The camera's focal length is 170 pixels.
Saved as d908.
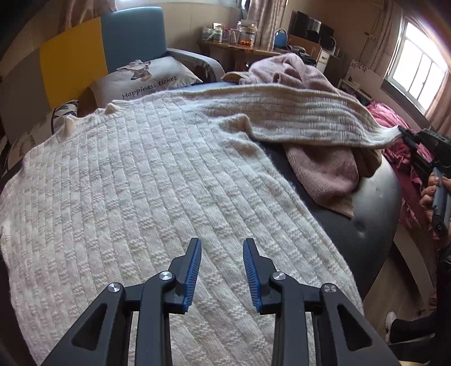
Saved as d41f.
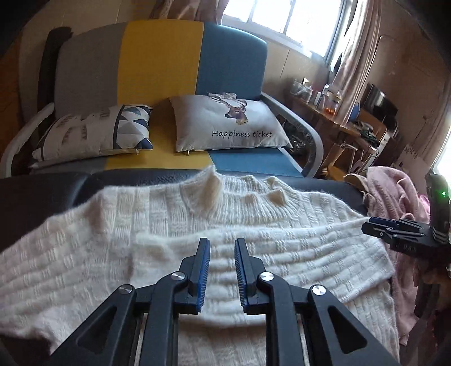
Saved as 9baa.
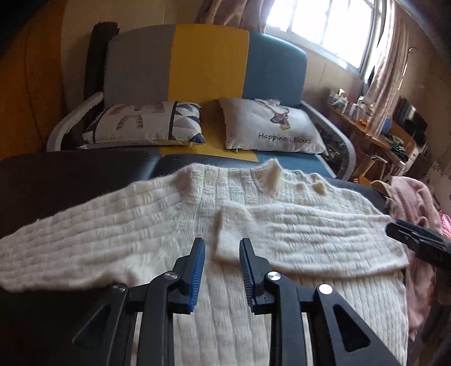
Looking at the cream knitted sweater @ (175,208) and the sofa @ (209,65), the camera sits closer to the cream knitted sweater.
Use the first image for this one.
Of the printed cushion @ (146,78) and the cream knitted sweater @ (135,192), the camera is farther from the printed cushion.
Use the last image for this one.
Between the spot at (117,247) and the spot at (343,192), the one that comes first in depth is the spot at (117,247).
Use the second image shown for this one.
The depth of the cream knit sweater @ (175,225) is 178 millimeters.
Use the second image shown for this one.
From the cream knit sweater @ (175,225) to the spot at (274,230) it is 115 millimeters.
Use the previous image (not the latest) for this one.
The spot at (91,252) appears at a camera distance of 129 millimeters.
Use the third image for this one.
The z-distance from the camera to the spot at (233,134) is 680 millimeters.
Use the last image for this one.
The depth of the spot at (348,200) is 283 millimeters.
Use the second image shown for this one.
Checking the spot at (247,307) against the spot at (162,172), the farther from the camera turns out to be the spot at (162,172).
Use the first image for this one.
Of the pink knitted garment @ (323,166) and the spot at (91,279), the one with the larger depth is the pink knitted garment @ (323,166).
